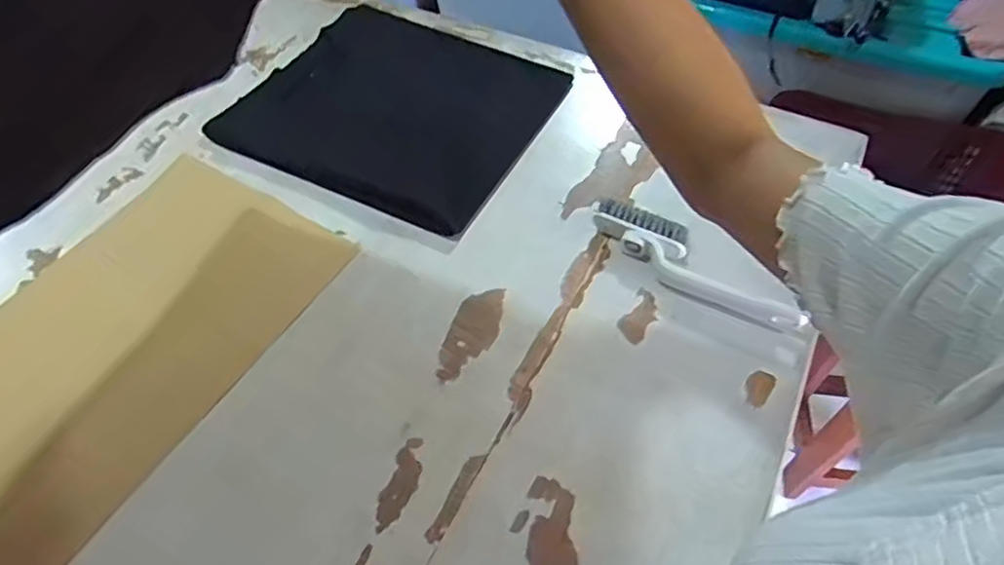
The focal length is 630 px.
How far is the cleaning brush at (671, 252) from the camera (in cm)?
60.6
